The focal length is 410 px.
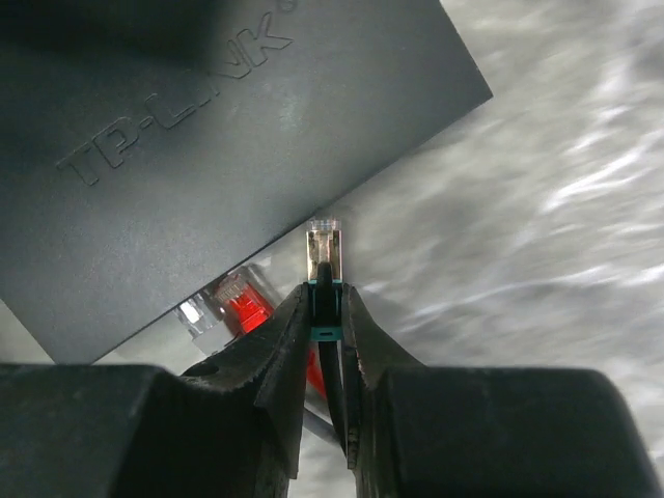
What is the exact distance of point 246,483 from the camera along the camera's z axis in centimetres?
6.5

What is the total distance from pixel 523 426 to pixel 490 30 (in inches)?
5.59

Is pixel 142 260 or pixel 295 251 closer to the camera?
pixel 142 260

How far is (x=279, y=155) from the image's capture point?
0.122 metres

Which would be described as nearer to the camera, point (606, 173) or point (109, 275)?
point (109, 275)

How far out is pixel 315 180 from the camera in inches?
4.94

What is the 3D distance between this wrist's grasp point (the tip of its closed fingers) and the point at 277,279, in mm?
19

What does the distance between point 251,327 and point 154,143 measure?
0.230ft

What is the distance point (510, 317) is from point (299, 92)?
0.111m

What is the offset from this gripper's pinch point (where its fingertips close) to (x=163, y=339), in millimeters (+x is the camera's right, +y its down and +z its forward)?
(-62, 17, 5)

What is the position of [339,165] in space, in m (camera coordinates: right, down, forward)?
(0.000, -0.025, 0.124)

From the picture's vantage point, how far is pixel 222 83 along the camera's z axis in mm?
115

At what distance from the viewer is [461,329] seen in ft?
0.508

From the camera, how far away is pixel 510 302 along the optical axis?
0.503 ft

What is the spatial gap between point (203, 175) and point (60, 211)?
0.044m

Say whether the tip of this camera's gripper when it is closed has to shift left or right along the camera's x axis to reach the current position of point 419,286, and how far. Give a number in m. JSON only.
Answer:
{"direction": "right", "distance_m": 0.035}

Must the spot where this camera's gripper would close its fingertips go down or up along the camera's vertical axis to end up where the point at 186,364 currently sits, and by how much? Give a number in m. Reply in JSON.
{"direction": "down", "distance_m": 0.027}

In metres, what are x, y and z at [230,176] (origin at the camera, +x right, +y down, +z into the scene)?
(-0.033, -0.021, 0.122)

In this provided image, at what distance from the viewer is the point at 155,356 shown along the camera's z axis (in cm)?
15.5

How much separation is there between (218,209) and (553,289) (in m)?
0.124

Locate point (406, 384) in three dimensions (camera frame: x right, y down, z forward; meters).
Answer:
(0.005, 0.011, 0.034)

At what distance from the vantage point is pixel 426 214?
147 millimetres

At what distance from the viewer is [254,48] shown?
0.114m

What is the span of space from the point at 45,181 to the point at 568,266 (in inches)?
6.94
